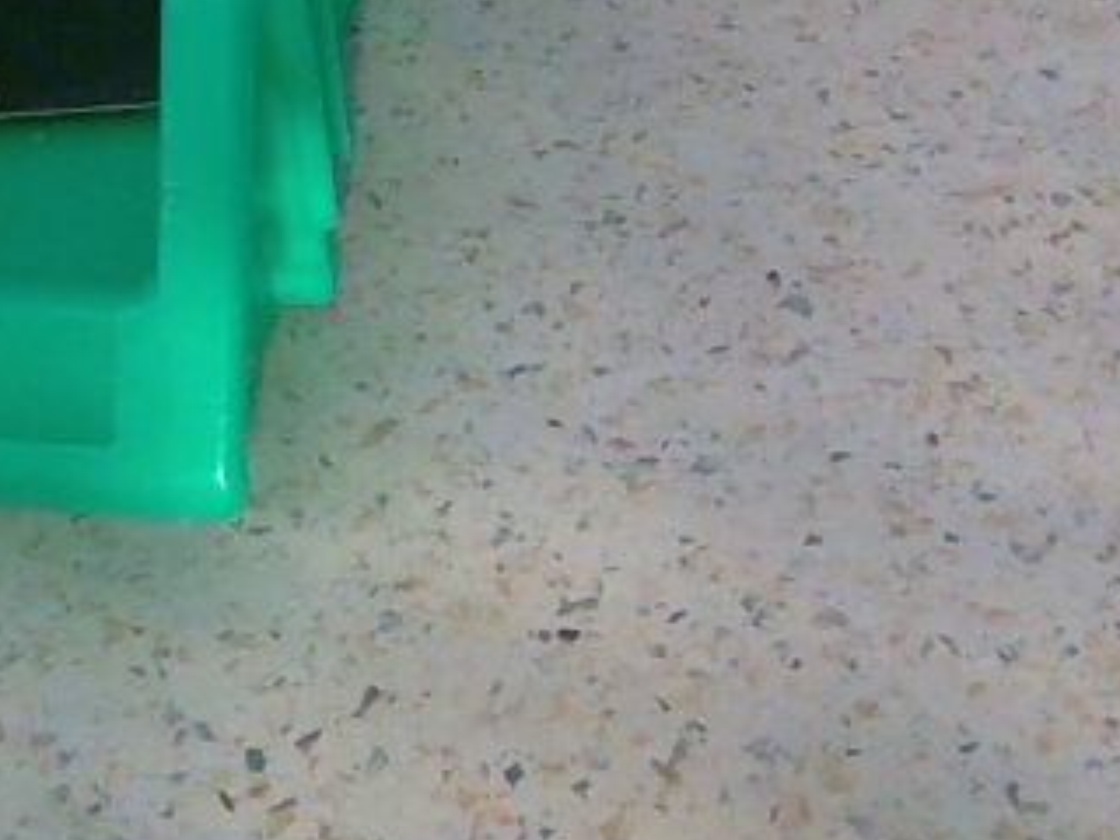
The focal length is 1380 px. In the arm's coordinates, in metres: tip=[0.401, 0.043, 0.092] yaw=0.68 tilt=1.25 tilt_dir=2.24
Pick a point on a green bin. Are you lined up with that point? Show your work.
Green bin: pixel (232, 176)
Spot straight below the gripper: below the picture
Error right in the picture: about -0.044 m
Error up in the picture: about 0.077 m
Picture right, in the arm's axes = (cos(yaw), sin(yaw)) = (cos(0.68), sin(0.68)) = (0.778, 0.629)
Picture up, in the arm's axes = (-sin(yaw), cos(yaw)) = (-0.629, 0.778)
Move = error right * picture right + error up * picture up = -0.044 * (0.778, 0.629) + 0.077 * (-0.629, 0.778) = (-0.083, 0.032) m
Goal = tip + move = (0.401, 0.043) + (-0.083, 0.032) = (0.318, 0.075) m
Distance to move = sqrt((-0.083)^2 + 0.032^2) = 0.089 m
Lined up (within 0.02 m)? 0.089 >= 0.02, so no
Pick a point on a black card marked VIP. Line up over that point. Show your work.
Black card marked VIP: pixel (8, 22)
Spot straight below the gripper: below the picture
Error right in the picture: about -0.113 m
Error up in the picture: about 0.170 m
Picture right, in the arm's axes = (cos(yaw), sin(yaw)) = (cos(0.68), sin(0.68)) = (0.778, 0.629)
Picture up, in the arm's axes = (-sin(yaw), cos(yaw)) = (-0.629, 0.778)
Move = error right * picture right + error up * picture up = -0.113 * (0.778, 0.629) + 0.170 * (-0.629, 0.778) = (-0.195, 0.061) m
Goal = tip + move = (0.401, 0.043) + (-0.195, 0.061) = (0.206, 0.104) m
Distance to move = sqrt((-0.195)^2 + 0.061^2) = 0.204 m
Already lined up (within 0.02 m)? 0.204 >= 0.02, so no
